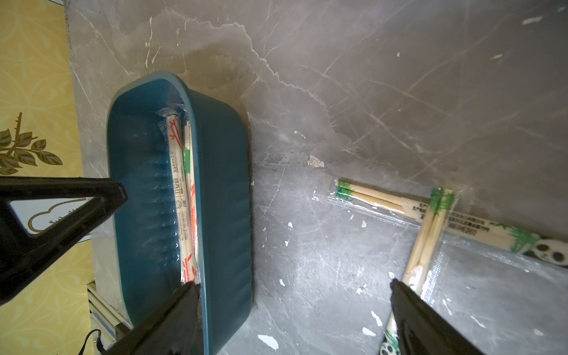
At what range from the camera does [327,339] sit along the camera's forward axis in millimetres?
172

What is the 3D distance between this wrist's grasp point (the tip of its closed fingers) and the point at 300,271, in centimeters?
9.1

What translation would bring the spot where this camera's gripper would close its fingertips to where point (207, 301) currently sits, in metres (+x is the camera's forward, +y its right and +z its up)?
(0.051, -0.059, -0.034)

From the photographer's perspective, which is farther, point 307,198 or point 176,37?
point 176,37

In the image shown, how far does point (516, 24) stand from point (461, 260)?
0.122 metres

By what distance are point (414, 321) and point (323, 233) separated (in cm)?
9.3

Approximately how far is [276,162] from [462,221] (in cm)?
13.6

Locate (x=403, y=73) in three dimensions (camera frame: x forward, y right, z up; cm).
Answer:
(12.8, 7.5, 6.2)

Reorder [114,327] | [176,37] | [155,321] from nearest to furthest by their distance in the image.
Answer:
1. [155,321]
2. [176,37]
3. [114,327]

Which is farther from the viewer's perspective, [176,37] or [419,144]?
[176,37]

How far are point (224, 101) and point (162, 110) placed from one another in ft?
0.252

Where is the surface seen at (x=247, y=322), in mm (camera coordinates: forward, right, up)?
(223, -44, -151)

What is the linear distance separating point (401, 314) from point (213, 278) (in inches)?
4.93

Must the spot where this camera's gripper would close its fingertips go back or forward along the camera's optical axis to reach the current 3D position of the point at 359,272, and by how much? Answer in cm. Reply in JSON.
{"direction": "forward", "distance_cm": 5.7}

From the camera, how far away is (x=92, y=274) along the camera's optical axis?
0.537 metres

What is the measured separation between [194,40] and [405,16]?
216mm

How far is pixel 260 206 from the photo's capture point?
0.198 m

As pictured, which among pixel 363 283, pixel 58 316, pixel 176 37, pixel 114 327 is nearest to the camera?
pixel 363 283

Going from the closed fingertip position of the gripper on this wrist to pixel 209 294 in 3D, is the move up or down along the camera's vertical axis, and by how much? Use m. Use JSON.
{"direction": "down", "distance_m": 0.030}

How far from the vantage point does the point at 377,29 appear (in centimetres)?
13.4

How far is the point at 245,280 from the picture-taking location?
19.3 centimetres

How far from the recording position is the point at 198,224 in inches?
5.57

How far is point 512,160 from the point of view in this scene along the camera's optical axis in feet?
0.346

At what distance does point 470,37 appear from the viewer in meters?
0.110

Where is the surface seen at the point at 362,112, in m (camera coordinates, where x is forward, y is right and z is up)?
(0.142, 0.054, 0.044)

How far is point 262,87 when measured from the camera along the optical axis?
185 millimetres

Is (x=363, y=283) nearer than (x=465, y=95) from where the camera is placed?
No
